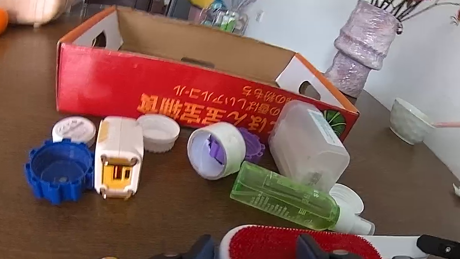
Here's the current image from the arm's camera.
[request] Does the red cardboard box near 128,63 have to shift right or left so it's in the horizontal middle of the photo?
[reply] Right
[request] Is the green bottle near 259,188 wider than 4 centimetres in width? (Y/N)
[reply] N
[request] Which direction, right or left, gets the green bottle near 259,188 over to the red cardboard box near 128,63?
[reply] Left
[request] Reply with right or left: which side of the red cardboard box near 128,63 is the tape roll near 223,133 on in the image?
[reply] Right
